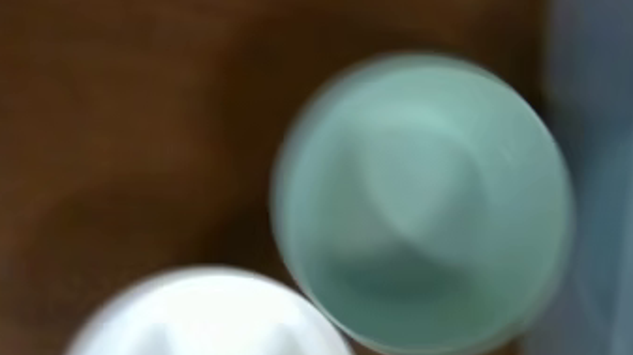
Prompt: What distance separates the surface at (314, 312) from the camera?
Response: That's 262 millimetres.

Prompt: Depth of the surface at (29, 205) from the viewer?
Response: That's 276 millimetres.

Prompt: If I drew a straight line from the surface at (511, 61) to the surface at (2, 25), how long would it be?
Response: roughly 233 millimetres

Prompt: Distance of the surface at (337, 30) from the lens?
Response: Somewhere near 294 millimetres.

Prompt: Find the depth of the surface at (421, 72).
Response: 275 millimetres or so.

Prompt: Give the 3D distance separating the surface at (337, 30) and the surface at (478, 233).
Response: ~117 millimetres

